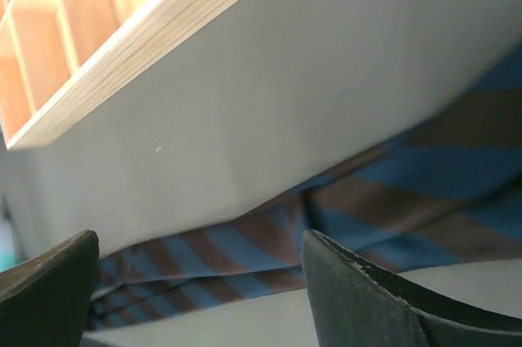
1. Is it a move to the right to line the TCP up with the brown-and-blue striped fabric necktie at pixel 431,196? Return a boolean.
True
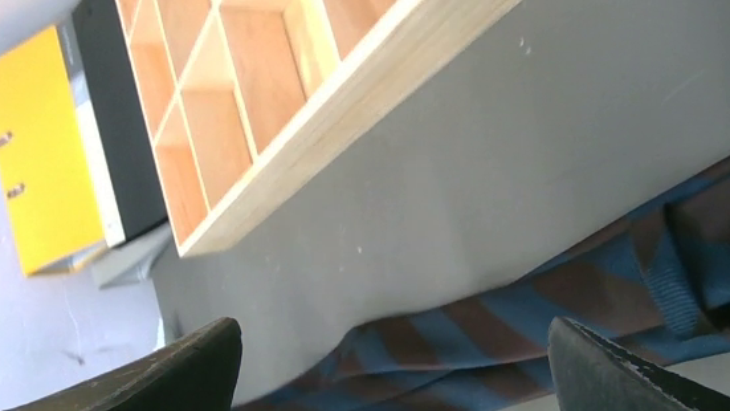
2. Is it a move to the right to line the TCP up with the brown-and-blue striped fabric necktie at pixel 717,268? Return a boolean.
True
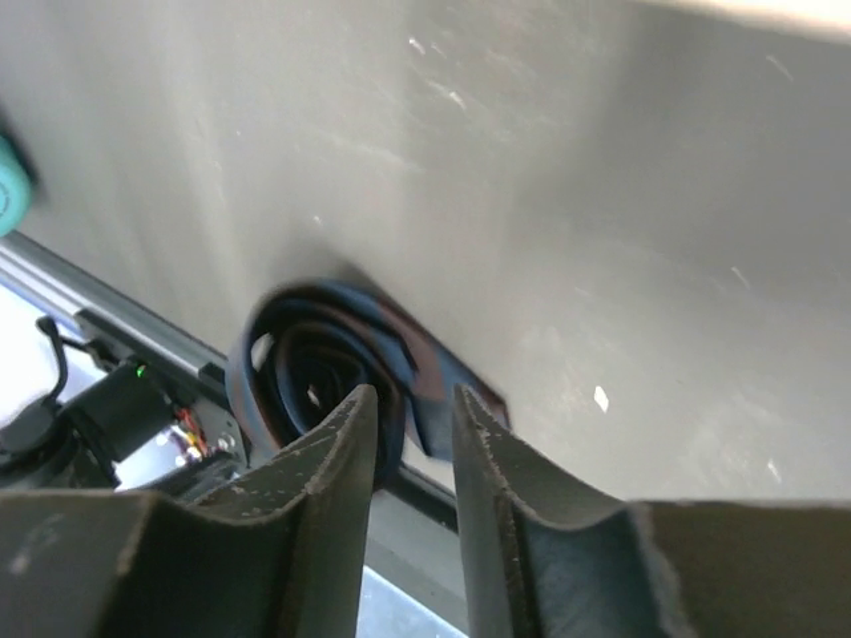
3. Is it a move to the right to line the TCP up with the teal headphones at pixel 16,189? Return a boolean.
False
